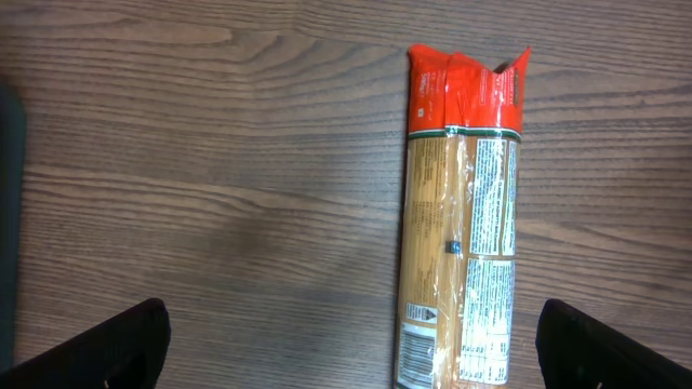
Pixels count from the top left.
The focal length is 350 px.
Is pixel [278, 145] nearer than 20 cm to the camera or not? Write 1 for yes and 0 for no. 0
Is pixel [41, 118] nearer than 40 cm to the camera or not? Write 1 for yes and 0 for no. 1
Is pixel [303, 58] nearer than 20 cm to the camera or not? Write 1 for yes and 0 for no. 0
